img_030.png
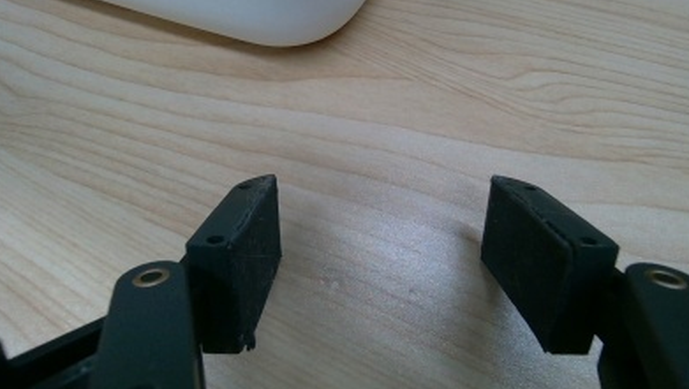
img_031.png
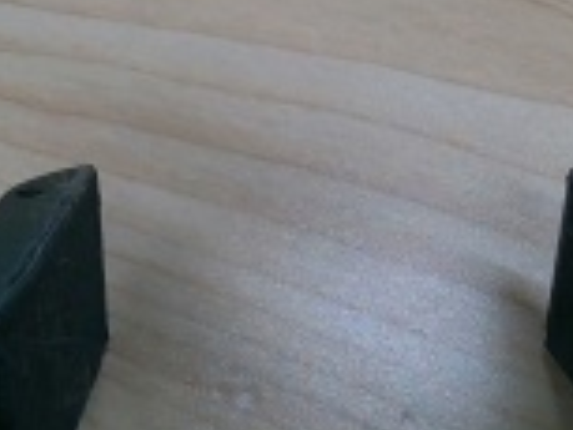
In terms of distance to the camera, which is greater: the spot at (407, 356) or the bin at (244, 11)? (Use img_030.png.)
bin at (244, 11)
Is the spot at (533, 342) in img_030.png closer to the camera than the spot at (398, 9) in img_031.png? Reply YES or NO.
YES
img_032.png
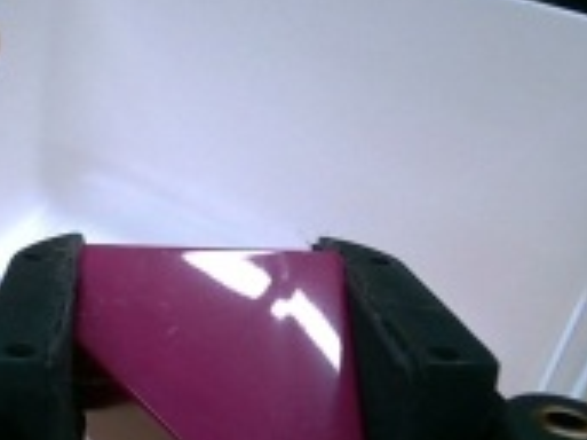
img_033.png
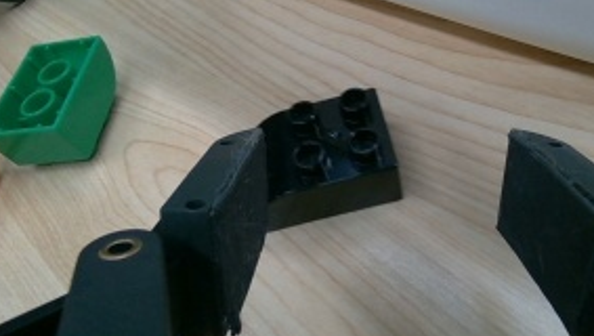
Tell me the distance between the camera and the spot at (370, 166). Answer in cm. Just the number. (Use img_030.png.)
12.0
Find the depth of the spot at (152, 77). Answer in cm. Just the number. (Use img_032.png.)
34.8
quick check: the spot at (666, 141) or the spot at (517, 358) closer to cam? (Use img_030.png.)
spot at (517, 358)
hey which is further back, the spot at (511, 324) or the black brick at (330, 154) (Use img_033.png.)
black brick at (330, 154)
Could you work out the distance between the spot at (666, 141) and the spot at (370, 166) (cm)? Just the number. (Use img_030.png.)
9.9
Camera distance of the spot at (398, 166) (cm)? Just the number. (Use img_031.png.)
11.9
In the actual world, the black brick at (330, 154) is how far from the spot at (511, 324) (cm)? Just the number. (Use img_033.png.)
6.6
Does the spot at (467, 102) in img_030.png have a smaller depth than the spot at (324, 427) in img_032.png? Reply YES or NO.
NO
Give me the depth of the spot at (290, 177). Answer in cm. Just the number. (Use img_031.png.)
11.8
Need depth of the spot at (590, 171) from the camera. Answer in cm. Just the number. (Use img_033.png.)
7.4
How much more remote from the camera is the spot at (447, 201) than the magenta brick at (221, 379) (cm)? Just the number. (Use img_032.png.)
22.1
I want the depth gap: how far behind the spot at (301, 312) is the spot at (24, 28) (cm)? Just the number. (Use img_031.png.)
2.1
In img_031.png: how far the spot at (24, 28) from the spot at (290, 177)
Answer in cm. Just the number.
5.1
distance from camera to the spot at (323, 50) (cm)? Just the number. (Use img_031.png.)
12.9
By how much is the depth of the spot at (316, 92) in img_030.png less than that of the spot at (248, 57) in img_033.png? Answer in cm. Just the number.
6.0
